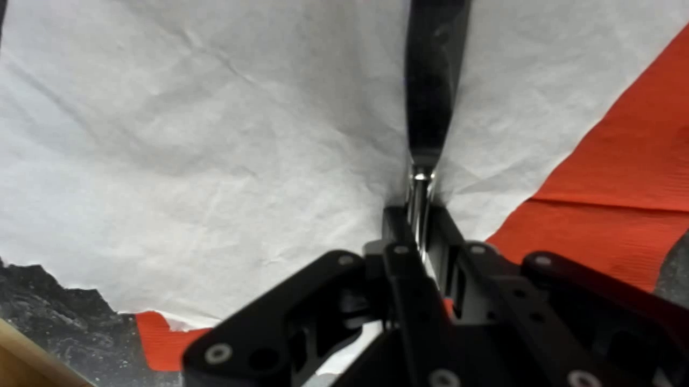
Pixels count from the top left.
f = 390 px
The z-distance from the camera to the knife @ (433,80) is 14 centimeters.
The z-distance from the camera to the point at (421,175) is 15 centimeters.
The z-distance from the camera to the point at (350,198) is 16 centimeters.
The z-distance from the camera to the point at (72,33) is 13 centimeters.
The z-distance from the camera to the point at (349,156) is 15 centimeters.
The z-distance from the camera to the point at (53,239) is 17 centimeters.
